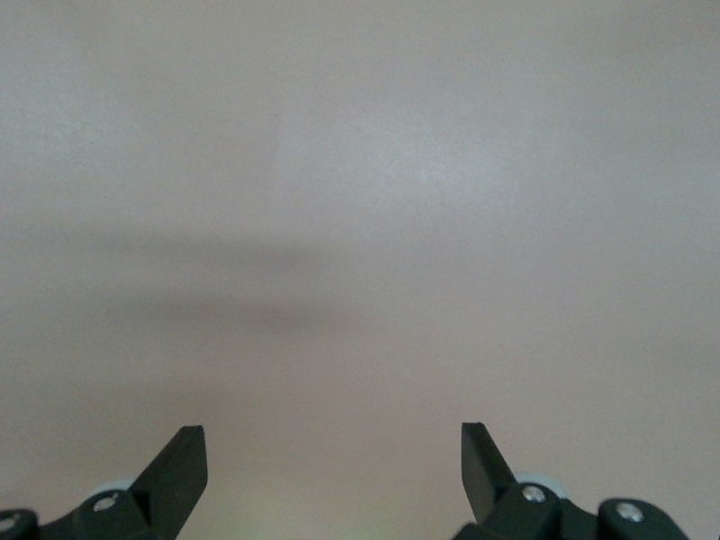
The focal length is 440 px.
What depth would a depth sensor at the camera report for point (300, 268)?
61.3 cm.
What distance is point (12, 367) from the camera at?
62.4 cm from the camera.
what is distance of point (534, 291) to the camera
Point (534, 291) sits about 63.0 cm away.
